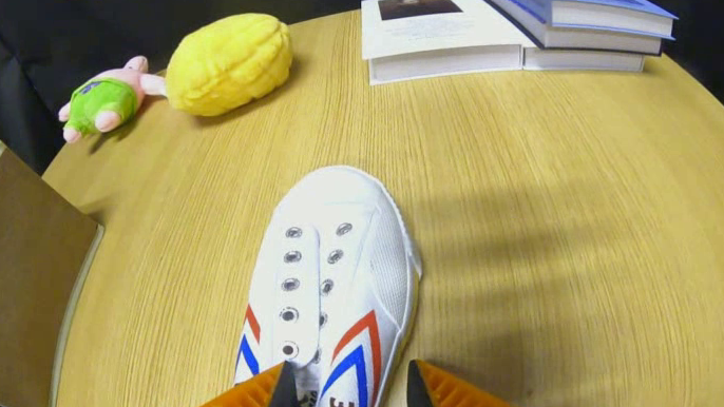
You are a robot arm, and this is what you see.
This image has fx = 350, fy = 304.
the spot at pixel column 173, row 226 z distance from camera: 0.285 m.
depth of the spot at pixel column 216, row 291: 0.228 m.
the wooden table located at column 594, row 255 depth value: 0.181 m.
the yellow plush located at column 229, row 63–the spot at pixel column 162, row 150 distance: 0.153 m.
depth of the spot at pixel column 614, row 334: 0.147 m.
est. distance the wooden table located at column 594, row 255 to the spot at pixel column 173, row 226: 0.337 m.
